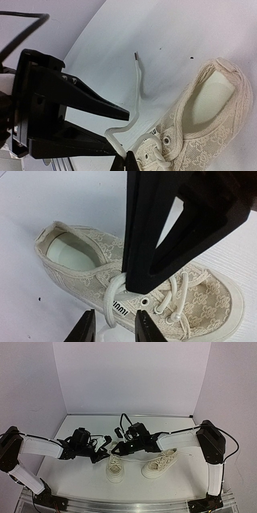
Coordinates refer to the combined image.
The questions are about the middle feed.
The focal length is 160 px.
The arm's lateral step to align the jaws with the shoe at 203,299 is nine centimetres right.
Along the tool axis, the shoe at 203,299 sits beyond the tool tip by three centimetres.
